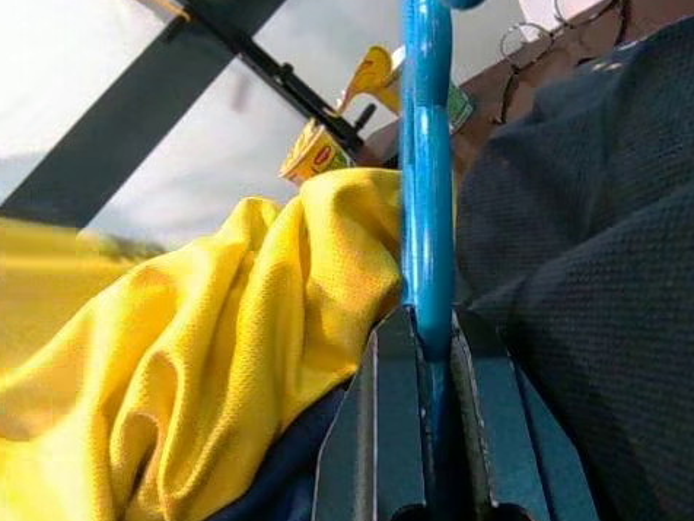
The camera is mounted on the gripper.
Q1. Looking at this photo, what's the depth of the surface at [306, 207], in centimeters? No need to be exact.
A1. 18 cm.

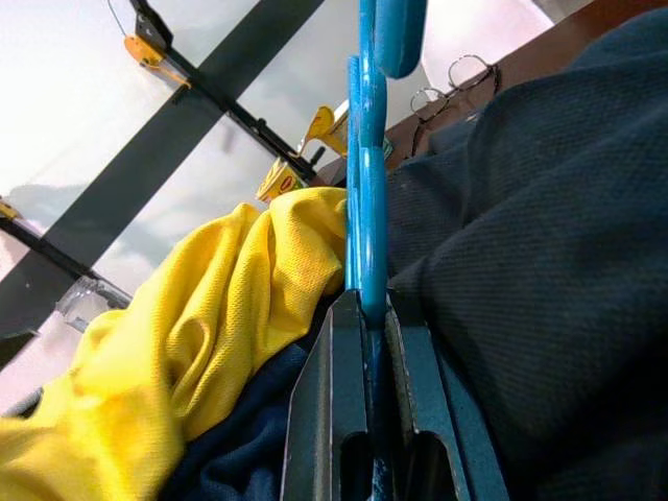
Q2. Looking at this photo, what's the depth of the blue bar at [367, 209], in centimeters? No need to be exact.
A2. 9 cm.

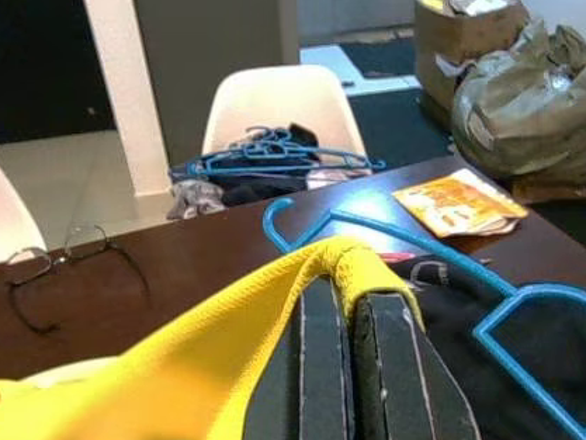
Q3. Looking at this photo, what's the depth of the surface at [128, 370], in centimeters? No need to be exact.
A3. 14 cm.

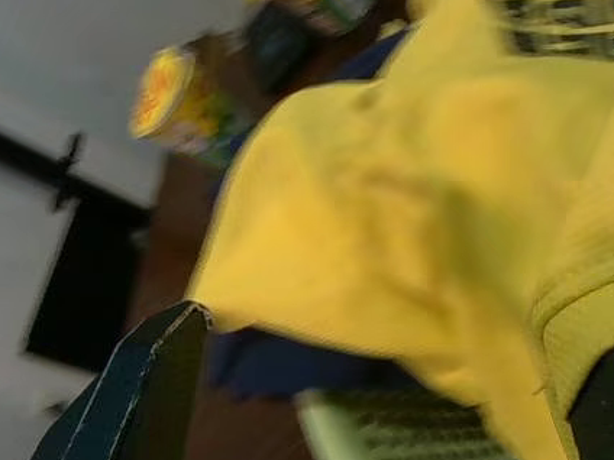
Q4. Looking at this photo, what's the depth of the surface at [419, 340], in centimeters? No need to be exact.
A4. 18 cm.

